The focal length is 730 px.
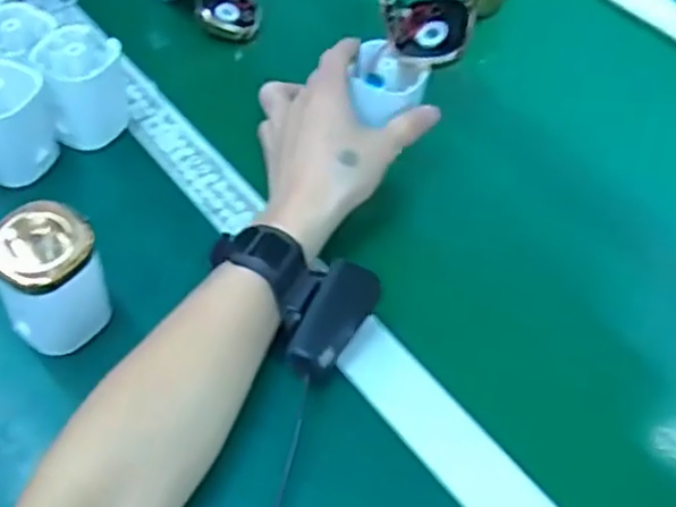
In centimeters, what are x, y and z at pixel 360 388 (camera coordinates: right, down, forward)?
(1.2, 7.9, 42.5)

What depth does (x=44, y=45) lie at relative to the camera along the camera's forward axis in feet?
1.664

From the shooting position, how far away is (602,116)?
2.153 feet

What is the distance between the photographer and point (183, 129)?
21.83 inches

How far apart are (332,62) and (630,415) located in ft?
1.072

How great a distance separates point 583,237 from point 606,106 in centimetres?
12.6

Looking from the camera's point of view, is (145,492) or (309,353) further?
(309,353)

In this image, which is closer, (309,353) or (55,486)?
(55,486)

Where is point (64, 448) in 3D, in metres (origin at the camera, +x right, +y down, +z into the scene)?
(-0.125, 0.089, 0.313)

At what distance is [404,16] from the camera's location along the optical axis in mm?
535

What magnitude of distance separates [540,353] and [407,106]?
0.212 m

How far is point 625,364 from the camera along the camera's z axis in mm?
567

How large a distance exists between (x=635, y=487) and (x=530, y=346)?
12.2 centimetres

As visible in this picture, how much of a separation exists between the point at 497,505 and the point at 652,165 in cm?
34.4

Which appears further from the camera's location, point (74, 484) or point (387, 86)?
point (387, 86)

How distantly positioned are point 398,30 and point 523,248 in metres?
0.194

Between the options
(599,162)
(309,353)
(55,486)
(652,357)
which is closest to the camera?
(55,486)

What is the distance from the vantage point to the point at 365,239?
58.9 centimetres

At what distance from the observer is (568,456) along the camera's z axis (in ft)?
1.796

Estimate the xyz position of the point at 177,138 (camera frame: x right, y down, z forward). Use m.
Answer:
(-0.121, -0.084, 0.548)

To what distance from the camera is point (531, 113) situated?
65.4 centimetres

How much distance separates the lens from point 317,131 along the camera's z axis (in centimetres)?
47.9

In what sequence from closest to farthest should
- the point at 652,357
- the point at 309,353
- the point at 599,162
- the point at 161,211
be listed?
the point at 309,353 → the point at 161,211 → the point at 652,357 → the point at 599,162
